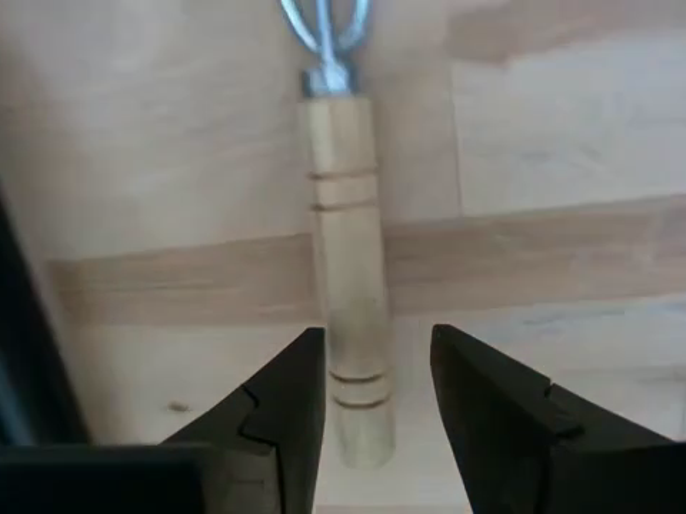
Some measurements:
The spot at [80, 40] is it farther from camera than the spot at [213, 343]? (Y/N)
N
How far does the spot at [105, 29] lie from the point of view of this shot?
0.111 meters from the camera.
How much distance separates the camera from the wooden tool handle at [349, 286]?
That's 0.106 meters.
Camera distance of the spot at [518, 331]?
Estimated at 0.124 meters.
Need depth of the spot at [155, 321] from the camera.
About 0.137 meters from the camera.
If I'm looking through this camera, how far away is the spot at [337, 269]?
Roughly 0.106 meters from the viewpoint.
